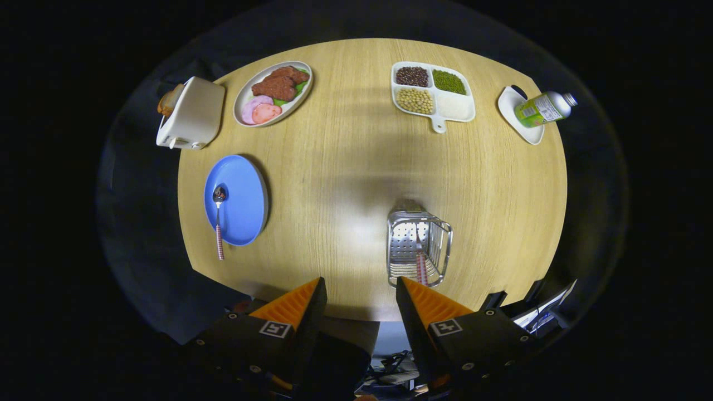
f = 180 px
(1) what is distance between the round wooden table located at x=345, y=167 and pixel x=444, y=217
Solution: approx. 18.9 cm
(2) From where this photo was taken, how far away is the round wooden table located at x=345, y=167?
Solution: approx. 29.3 cm
(3) Estimate depth: the blue plate located at x=241, y=202.
Solution: approx. 32.8 cm
